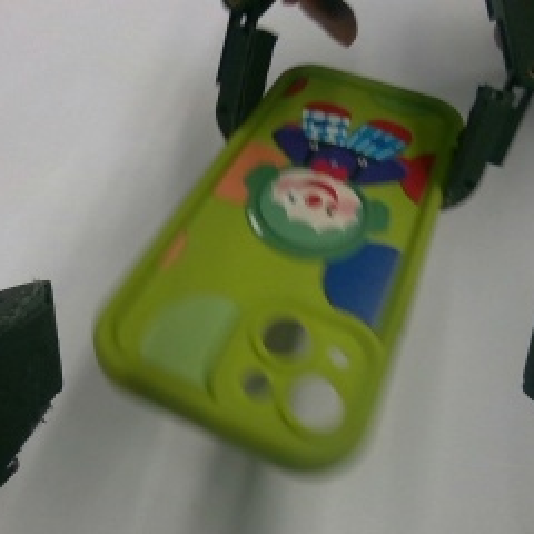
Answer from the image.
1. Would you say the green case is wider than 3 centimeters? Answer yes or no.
yes
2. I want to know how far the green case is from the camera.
approx. 12.6 centimeters
